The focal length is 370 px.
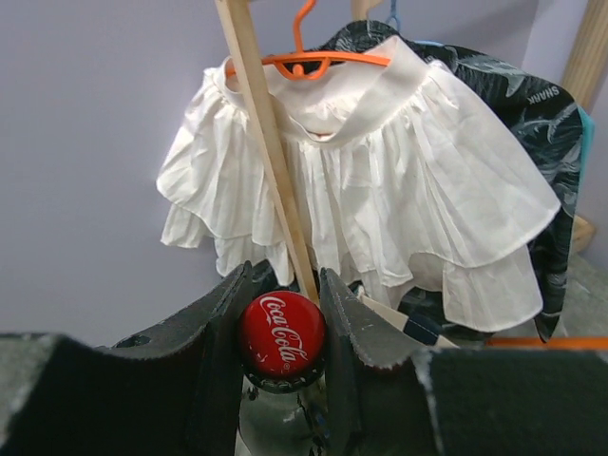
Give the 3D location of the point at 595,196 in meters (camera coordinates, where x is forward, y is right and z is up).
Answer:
(0.667, 0.531, 0.062)

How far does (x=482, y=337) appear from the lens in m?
0.573

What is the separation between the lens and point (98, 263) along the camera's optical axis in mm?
566

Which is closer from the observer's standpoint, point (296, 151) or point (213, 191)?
point (296, 151)

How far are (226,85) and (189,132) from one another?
10.8cm

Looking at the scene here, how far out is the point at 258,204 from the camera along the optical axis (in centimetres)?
49.5

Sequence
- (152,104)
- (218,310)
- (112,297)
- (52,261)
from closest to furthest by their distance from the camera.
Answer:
(218,310) → (152,104) → (52,261) → (112,297)

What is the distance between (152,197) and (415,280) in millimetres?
397

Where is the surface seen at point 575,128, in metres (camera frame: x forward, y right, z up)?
(0.353, 0.261, 0.098)

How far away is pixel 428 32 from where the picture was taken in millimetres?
568

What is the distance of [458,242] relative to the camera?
0.389 meters

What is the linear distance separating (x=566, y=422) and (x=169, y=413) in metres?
0.050

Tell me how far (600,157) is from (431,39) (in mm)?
357

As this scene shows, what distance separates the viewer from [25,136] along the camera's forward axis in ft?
1.425

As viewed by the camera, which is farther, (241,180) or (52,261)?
(52,261)

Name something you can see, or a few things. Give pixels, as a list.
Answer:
- orange hanger [313, 58]

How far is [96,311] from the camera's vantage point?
2.006ft

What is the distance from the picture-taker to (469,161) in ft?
1.118
